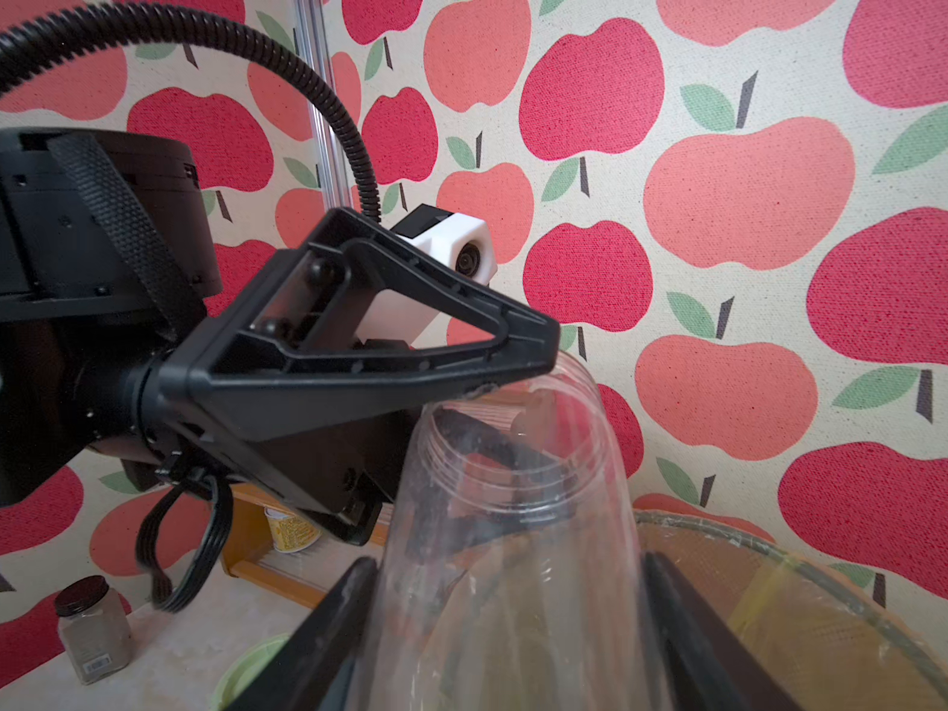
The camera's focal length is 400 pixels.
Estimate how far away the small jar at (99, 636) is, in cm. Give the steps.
Actual size ≈ 11.4 cm
Opposite edges: (74, 582), (116, 672)
Size in the image = √((116 - 74)² + (672 - 582)²) = 99 px
Distance from the camera = focal length × actual size / size in the image = 400 × 11.4 / 99 = 46.1 cm
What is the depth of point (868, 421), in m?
0.400
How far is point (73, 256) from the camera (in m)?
0.124
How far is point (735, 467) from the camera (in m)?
0.482
